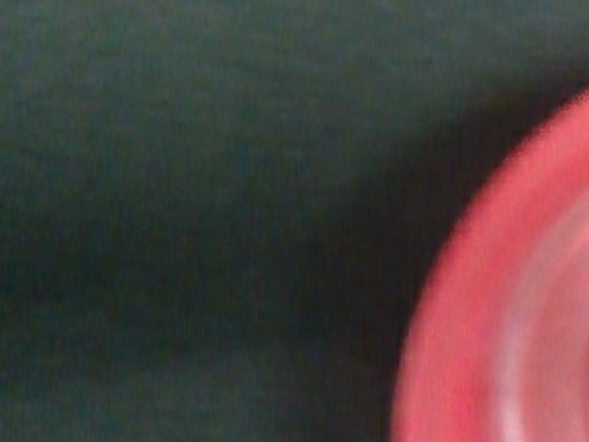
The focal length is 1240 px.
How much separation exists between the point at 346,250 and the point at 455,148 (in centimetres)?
2.6

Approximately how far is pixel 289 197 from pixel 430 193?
2.5cm

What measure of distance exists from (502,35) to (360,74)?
0.03 m

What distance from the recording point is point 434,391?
0.607ft

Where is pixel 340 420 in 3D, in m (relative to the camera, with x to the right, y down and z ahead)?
(0.008, 0.035, 0.220)

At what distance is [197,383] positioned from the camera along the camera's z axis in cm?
22.3

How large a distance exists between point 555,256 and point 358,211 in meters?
0.04

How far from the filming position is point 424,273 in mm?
217

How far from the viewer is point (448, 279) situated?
0.17 meters

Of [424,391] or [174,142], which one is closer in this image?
[424,391]

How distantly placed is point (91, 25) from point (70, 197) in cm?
3.0

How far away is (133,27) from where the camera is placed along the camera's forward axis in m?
0.22

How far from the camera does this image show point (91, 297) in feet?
0.74

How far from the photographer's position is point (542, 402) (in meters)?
0.21

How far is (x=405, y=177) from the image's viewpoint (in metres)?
0.22

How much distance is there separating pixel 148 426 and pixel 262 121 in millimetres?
57

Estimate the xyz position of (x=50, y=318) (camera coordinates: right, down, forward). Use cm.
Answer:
(-4.2, 1.7, 22.5)

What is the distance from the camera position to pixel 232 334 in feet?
0.73

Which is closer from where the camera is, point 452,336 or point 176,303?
point 452,336

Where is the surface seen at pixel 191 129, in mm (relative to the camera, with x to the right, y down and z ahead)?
(-18, -16, 221)

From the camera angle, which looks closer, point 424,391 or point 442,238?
point 424,391
